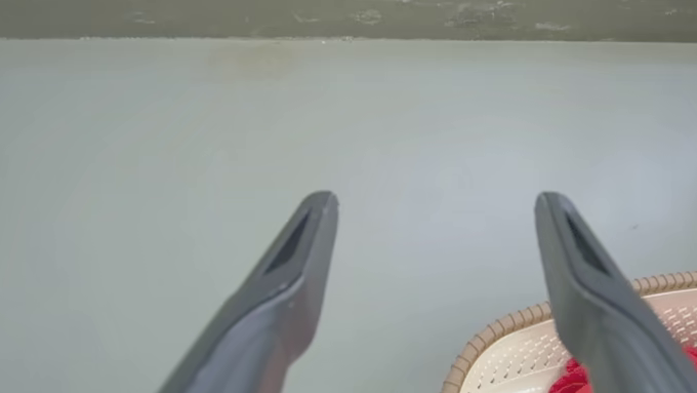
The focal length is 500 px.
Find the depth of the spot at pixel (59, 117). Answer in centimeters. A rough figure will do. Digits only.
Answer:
53
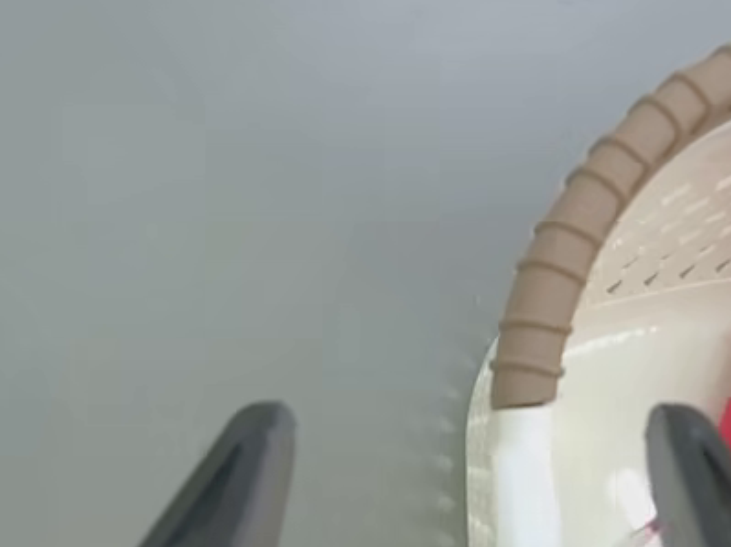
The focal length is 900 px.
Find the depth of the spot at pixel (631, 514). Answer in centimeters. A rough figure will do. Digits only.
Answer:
26
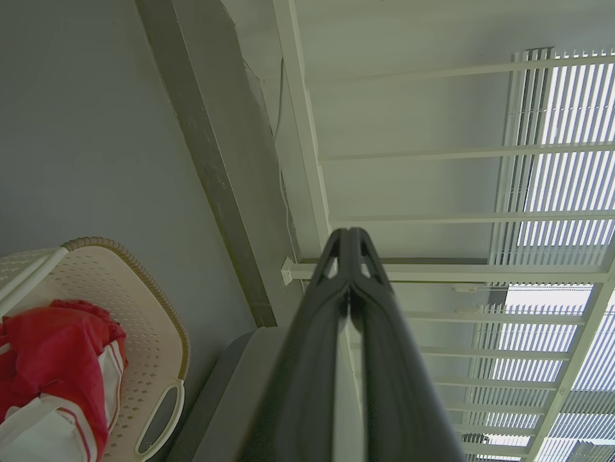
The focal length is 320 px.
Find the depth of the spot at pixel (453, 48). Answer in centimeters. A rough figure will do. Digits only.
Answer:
76
